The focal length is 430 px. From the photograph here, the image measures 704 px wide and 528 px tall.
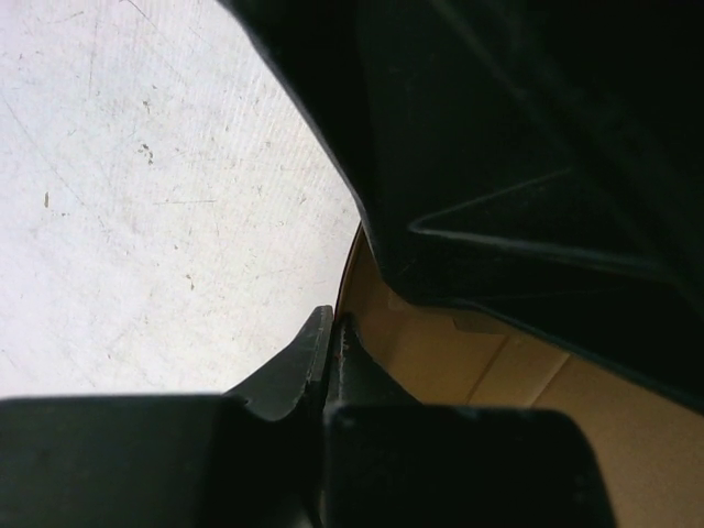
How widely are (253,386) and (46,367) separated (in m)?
0.398

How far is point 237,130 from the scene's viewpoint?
0.697ft

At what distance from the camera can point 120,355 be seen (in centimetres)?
32.5

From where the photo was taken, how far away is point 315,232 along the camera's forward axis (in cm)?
21.4

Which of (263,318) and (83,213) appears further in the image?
(83,213)

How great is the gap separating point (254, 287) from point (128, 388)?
0.174 m

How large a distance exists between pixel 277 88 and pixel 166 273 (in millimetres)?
140

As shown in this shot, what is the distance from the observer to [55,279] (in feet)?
1.071

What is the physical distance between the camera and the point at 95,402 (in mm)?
34

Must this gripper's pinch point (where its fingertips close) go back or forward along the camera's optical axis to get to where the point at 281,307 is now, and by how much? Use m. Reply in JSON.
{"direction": "forward", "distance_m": 0.091}

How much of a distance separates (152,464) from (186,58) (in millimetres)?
224

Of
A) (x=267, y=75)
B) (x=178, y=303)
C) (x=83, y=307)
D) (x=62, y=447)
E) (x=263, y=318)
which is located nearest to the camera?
(x=62, y=447)

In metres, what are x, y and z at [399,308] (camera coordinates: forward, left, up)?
(0.154, -0.018, -0.014)

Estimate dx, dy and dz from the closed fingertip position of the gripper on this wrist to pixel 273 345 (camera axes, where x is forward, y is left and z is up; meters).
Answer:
(0.104, 0.040, -0.028)

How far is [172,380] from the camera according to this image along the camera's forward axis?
1.009 feet

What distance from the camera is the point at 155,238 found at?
0.264 m

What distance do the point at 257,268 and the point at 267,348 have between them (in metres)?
0.050

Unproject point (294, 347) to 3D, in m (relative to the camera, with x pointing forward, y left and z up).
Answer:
(0.106, 0.013, -0.019)

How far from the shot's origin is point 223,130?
216 mm

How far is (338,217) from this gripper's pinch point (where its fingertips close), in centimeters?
6.9

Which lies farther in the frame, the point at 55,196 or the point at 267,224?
the point at 55,196

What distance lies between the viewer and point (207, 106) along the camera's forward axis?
21.5cm

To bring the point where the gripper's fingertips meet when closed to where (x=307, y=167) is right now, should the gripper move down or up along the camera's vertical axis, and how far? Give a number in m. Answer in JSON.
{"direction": "up", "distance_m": 0.065}

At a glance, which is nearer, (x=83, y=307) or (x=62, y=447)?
(x=62, y=447)

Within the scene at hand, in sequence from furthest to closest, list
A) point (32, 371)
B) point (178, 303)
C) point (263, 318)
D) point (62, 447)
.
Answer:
point (32, 371)
point (178, 303)
point (263, 318)
point (62, 447)

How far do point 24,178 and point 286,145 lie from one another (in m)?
0.220

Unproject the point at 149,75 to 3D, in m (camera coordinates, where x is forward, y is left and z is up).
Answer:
(0.223, 0.105, 0.101)
